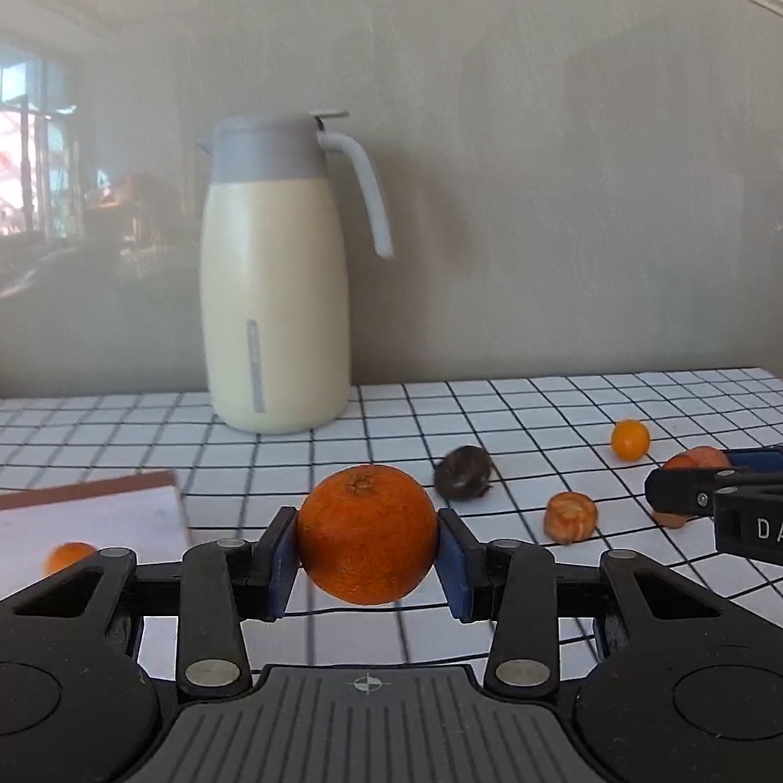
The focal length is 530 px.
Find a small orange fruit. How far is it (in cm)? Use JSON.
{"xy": [366, 525], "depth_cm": 12.6}
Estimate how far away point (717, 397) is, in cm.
51.8
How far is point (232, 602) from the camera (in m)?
0.08
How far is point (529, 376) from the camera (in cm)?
60.8
